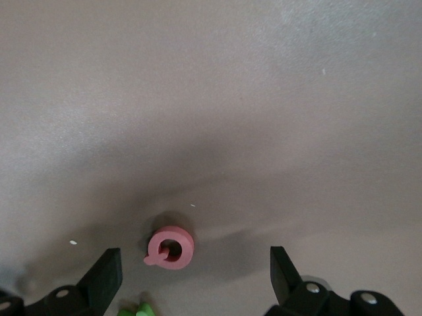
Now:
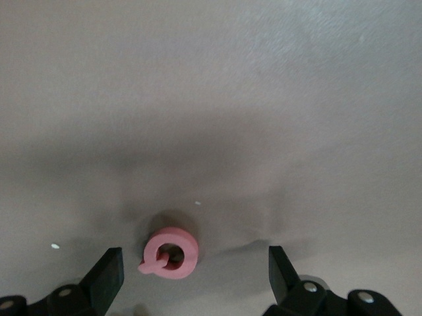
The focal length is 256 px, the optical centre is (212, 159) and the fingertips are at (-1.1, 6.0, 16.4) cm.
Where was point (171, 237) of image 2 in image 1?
[171, 234]
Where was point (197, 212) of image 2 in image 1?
[193, 212]
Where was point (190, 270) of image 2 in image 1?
[187, 261]
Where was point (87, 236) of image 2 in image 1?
[100, 234]
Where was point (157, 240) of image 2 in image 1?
[159, 237]
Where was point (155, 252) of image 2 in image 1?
[158, 247]
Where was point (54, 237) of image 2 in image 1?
[72, 234]
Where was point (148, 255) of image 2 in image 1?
[152, 249]
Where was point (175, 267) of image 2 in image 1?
[174, 259]
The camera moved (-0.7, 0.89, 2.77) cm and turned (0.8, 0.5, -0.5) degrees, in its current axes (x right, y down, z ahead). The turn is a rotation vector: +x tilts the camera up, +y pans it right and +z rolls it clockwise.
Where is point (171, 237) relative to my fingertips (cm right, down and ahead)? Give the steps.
Match in image 1: (171, 234)
Lens distortion: small
Without the rotation = (171, 234) rotated by (-0.8, -0.5, 0.5) degrees = (168, 238)
Parallax in x = 168 - 171 = -3 px, too small to triangulate
Estimated depth ≈ 14.9 cm
Right of the camera = (x - centre x) · depth / focal length = (171 - 212) · 14.9 / 256 = -2.4 cm
Down from the camera = (y - centre y) · depth / focal length = (237 - 159) · 14.9 / 256 = 4.5 cm
Offset = (right, down, depth) - fingertips = (-2.4, 4.5, 14.9) - (-1.1, 6.0, 16.4) = (-1.3, -1.5, -1.5) cm
If I closed now, would that point be between the fingertips? maybe
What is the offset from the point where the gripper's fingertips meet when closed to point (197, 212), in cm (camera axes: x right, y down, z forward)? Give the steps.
Match in image 1: (193, 212)
Lens distortion: small
Without the rotation = (193, 212) rotated by (-0.8, -0.5, 0.5) degrees = (190, 216)
Parallax in x = 190 - 197 = -7 px, too small to triangulate
Estimated depth ≈ 15.3 cm
Right of the camera = (x - centre x) · depth / focal length = (197 - 212) · 15.3 / 256 = -0.9 cm
Down from the camera = (y - centre y) · depth / focal length = (212 - 159) · 15.3 / 256 = 3.2 cm
Offset = (right, down, depth) - fingertips = (-0.9, 3.2, 15.3) - (-1.1, 6.0, 16.4) = (0.2, -2.8, -1.1) cm
If I closed now, would that point be between the fingertips? no
